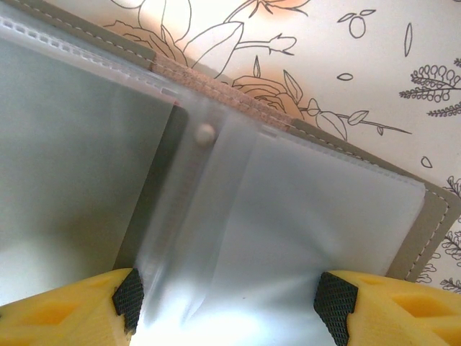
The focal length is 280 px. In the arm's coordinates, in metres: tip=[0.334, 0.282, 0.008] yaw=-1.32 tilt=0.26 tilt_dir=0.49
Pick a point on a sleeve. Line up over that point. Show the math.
Sleeve: at (238, 317)
Going straight down, the gripper lands at: (236, 280)
Error right in the image ≈ 0.001 m
Error up in the image ≈ -0.014 m
Image right, in the arm's axes = (cos(yaw), sin(yaw)) = (cos(-1.32), sin(-1.32)) = (0.248, -0.969)
Image up, in the arm's axes = (-sin(yaw), cos(yaw)) = (0.969, 0.248)
Move = error right × image right + error up × image up = 0.001 × (0.248, -0.969) + (-0.014) × (0.969, 0.248) = (-0.013, -0.004) m
New position = tip + move = (0.334, 0.282) + (-0.013, -0.004) = (0.321, 0.278) m
Distance to move = √((-0.013)² + (-0.004)²) = 0.014 m
Already lined up (within 0.02 m)? 0.014 < 0.02, so yes
